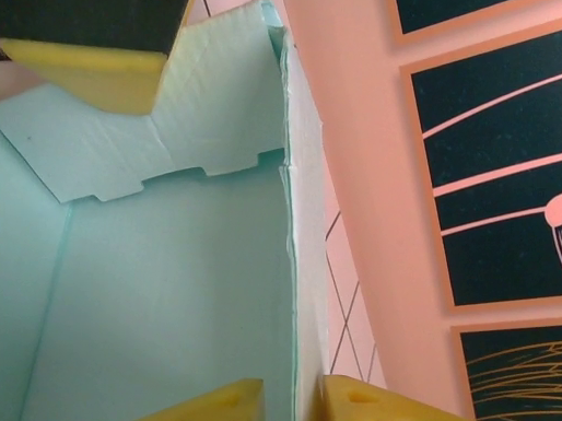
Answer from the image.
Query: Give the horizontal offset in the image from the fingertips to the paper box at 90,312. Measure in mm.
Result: 67 millimetres to the left or so.
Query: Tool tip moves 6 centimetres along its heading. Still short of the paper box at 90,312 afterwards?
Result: Nope
